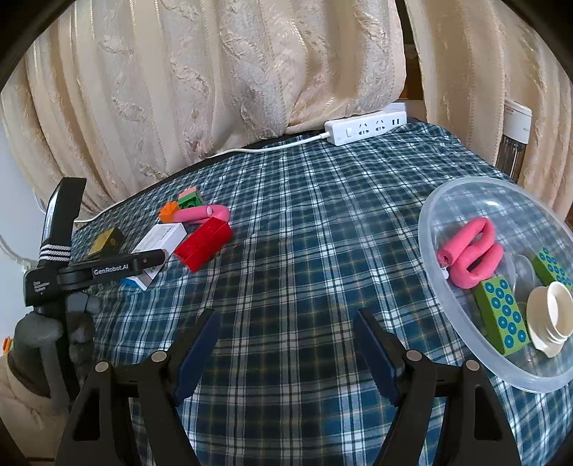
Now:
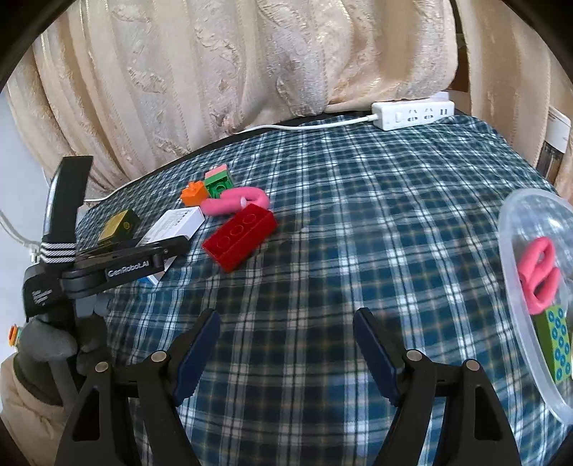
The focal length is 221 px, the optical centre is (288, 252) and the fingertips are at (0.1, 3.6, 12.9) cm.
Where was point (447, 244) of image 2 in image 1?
[376, 236]
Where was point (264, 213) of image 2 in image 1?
[221, 223]
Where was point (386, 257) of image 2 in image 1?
[318, 250]
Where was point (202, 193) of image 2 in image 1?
[176, 211]
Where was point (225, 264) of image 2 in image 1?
[190, 265]
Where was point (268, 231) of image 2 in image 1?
[225, 238]
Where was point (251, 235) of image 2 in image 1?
[210, 241]
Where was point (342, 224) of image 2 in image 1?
[285, 229]
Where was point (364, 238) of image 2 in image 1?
[301, 238]
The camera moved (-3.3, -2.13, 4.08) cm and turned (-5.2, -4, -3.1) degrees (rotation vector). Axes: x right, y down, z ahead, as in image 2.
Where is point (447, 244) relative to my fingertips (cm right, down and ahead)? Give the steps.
In image 1: (376, 236)
Lens distortion: too large to triangulate
Depth by eye ~ 14.7 cm
Right of the camera ~ 13.1 cm
Down from the camera ~ -0.7 cm
Offset = (right, down, depth) - fingertips = (13.1, -0.7, 14.7) - (0.1, 3.6, 12.9) = (13.0, -4.3, 1.8) cm
Between the fingers? no
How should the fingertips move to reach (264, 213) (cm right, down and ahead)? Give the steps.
In image 1: (221, 223)
Lens distortion: too large to triangulate
Depth by eye ~ 19.4 cm
Right of the camera = (x - centre x) * depth / focal length = (264 - 288) * 19.4 / 221 = -2.1 cm
Down from the camera = (y - centre y) * depth / focal length = (213 - 252) * 19.4 / 221 = -3.4 cm
Offset = (right, down, depth) - fingertips = (-2.1, -3.4, 19.4) - (0.1, 3.6, 12.9) = (-2.2, -7.0, 6.5) cm
Between the fingers? no
